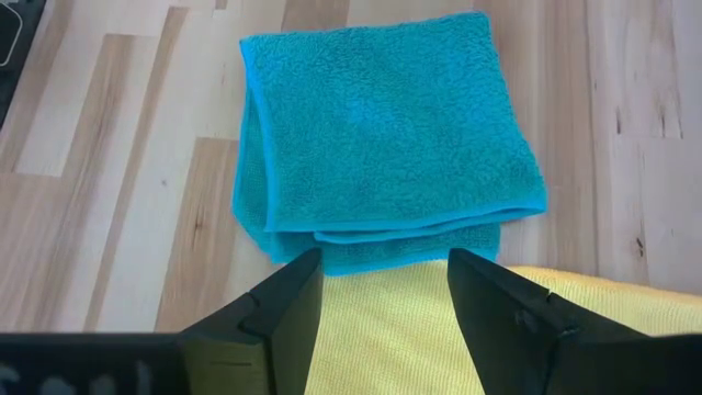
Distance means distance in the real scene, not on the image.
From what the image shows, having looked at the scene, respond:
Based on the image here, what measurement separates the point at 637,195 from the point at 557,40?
0.374ft

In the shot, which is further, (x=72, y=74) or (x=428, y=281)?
(x=72, y=74)

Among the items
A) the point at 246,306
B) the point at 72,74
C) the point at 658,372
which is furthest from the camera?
the point at 72,74

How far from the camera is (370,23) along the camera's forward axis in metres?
0.25

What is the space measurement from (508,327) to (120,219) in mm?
237

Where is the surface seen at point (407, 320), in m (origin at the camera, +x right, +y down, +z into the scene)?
(0.031, 0.068, 0.201)

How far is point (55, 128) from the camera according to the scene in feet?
0.80

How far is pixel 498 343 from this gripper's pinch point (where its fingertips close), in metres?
0.04

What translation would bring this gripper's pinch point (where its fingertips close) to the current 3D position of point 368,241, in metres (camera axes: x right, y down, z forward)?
(-0.002, 0.005, 0.089)

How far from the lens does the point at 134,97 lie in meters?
0.24

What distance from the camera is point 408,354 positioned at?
19.7cm

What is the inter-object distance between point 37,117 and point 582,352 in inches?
12.95

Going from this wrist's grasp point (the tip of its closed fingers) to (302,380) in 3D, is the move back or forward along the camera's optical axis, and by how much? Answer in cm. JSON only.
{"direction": "back", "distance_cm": 2.9}

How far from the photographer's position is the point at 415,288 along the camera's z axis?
205mm

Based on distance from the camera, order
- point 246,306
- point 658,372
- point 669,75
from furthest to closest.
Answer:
1. point 669,75
2. point 246,306
3. point 658,372

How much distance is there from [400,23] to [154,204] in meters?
0.20

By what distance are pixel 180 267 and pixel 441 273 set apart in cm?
15.7

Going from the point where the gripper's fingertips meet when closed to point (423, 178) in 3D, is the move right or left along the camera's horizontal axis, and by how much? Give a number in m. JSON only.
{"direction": "right", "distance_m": 0.029}

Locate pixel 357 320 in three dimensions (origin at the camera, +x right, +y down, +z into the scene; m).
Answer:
(0.002, 0.069, 0.203)

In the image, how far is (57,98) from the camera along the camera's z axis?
24.8 centimetres

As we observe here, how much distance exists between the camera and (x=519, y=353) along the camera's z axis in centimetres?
6.8

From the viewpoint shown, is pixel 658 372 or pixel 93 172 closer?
pixel 658 372

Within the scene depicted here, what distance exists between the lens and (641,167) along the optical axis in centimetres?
21.6

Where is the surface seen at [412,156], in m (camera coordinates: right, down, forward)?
(0.034, -0.025, 0.204)

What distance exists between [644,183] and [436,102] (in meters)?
0.14

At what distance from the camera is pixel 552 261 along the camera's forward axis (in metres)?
0.21

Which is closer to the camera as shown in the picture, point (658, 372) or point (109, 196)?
point (658, 372)
